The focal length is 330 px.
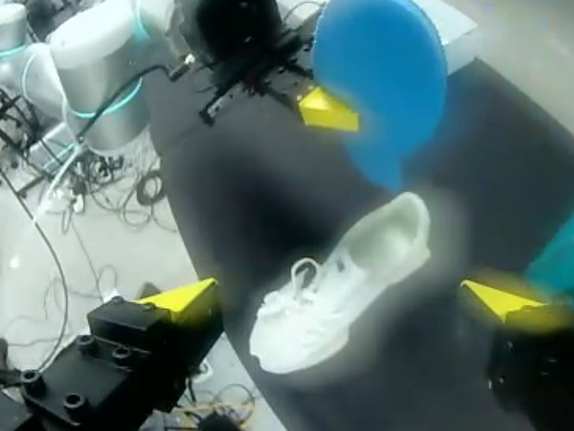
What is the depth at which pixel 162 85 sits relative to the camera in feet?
2.413

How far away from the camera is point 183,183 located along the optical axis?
1.950ft

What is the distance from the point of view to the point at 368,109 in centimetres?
18.9

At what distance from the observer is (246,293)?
1.594ft

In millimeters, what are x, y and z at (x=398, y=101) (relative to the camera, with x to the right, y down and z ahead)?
(59, -60, 163)

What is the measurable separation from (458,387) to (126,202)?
5.381 ft

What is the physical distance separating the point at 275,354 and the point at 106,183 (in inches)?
65.34

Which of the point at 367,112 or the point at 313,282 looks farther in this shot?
the point at 313,282

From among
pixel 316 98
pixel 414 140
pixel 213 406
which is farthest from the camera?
pixel 213 406

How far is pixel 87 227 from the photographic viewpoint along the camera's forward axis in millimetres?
1578

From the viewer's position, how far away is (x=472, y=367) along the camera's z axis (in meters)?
0.370

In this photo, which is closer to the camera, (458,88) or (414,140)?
(414,140)

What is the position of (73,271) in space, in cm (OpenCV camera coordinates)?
(-113.8, 33.3, 148.2)

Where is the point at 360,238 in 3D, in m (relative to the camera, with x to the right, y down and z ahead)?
(0.089, 0.029, 0.398)

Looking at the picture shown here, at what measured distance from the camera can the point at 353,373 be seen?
408 mm

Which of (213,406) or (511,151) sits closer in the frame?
(511,151)

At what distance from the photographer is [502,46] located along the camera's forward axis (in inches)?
61.24

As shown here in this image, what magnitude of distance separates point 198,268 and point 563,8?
314.3 centimetres

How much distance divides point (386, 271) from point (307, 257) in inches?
5.12

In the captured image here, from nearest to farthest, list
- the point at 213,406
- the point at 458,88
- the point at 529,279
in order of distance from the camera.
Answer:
the point at 529,279 → the point at 458,88 → the point at 213,406

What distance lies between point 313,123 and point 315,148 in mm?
346

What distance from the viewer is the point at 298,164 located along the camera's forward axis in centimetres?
55.7

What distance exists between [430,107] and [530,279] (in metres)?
0.393
